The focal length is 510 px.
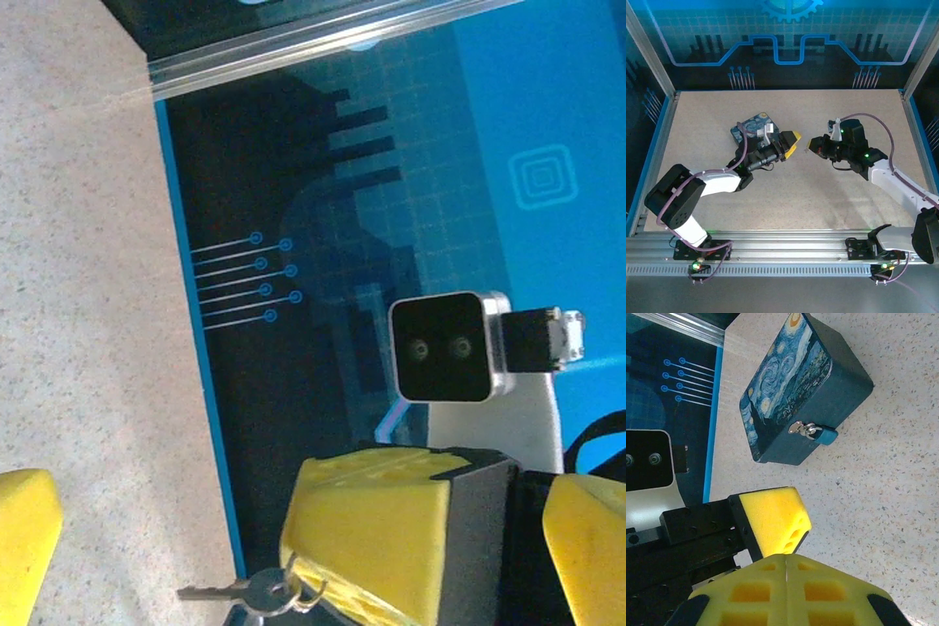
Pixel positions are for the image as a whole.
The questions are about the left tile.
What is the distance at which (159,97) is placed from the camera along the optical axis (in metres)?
0.712

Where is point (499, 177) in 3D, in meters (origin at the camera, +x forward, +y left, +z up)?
(0.670, -0.244, 0.176)

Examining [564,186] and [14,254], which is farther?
[564,186]

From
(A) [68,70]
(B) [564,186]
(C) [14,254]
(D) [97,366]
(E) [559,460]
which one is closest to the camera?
(E) [559,460]

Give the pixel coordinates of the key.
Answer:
(218, 595)

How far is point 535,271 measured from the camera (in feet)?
2.157

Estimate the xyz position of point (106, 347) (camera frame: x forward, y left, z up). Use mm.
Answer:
(425, 176, -29)

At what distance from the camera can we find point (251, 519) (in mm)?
682

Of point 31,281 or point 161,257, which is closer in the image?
point 31,281

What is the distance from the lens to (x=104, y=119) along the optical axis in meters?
0.508

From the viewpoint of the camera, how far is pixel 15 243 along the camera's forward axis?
0.333 m

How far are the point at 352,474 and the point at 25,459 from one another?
253 millimetres

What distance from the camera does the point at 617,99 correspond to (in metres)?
0.656

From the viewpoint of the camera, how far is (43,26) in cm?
42.3

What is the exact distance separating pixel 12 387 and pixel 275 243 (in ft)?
1.461

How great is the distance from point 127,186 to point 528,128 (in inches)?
20.02

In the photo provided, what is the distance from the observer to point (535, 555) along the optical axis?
16.0 cm

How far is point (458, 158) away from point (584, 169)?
0.157 m
